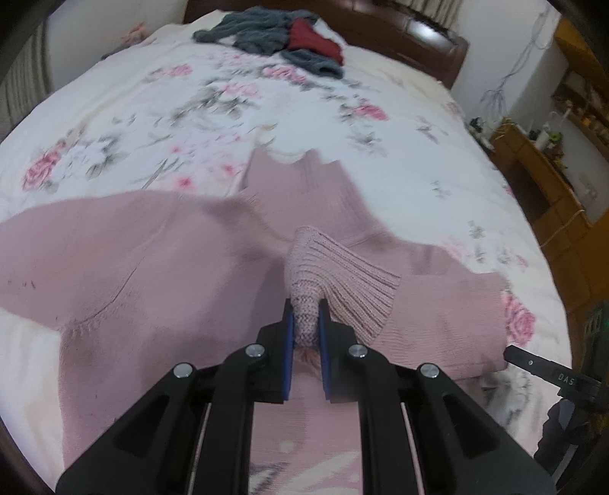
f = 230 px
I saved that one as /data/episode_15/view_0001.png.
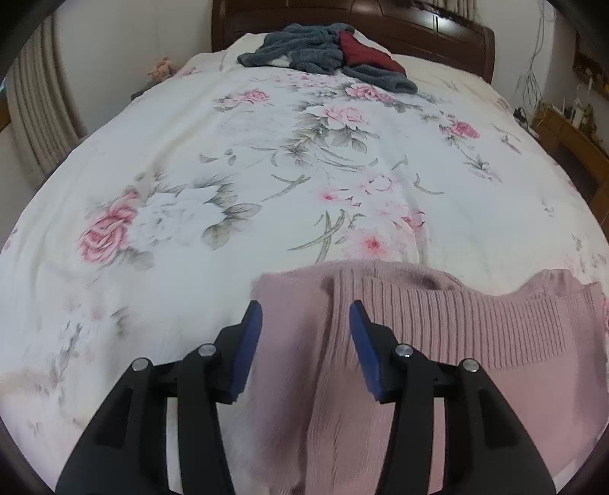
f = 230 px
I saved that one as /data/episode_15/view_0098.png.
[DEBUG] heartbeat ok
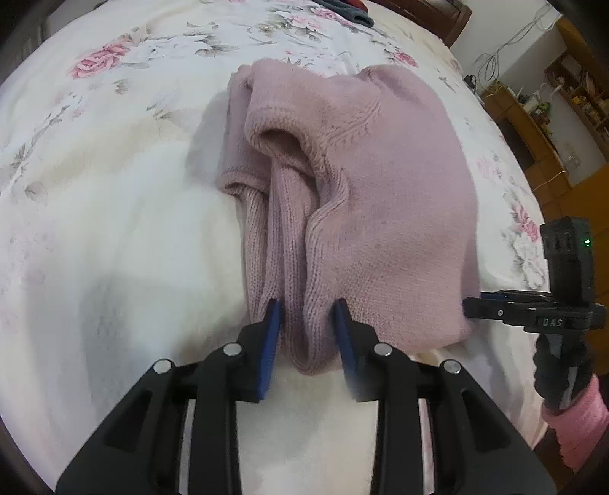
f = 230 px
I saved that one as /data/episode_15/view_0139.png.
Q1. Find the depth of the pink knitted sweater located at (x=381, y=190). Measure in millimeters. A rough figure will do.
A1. Approx. 138 millimeters.

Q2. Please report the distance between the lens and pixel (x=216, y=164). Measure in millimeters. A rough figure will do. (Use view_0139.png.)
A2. Approx. 141 millimeters.

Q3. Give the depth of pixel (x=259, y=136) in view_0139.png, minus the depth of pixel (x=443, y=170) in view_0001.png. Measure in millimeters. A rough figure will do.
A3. -312 millimeters.

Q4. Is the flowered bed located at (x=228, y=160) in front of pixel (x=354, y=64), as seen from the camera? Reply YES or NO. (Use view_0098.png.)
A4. YES.

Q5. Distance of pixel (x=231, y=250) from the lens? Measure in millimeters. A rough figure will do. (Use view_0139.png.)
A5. Approx. 126 millimeters.

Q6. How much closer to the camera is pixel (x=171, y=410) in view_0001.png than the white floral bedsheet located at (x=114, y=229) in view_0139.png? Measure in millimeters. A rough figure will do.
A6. 55 millimeters.

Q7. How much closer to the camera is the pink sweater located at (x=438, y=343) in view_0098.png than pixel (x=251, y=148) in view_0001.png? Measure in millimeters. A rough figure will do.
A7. 150 millimeters.

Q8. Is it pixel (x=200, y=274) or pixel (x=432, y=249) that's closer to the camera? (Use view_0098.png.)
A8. Pixel (x=200, y=274).

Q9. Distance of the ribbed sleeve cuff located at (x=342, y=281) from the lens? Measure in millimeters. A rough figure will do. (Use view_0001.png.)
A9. Approx. 131 millimeters.

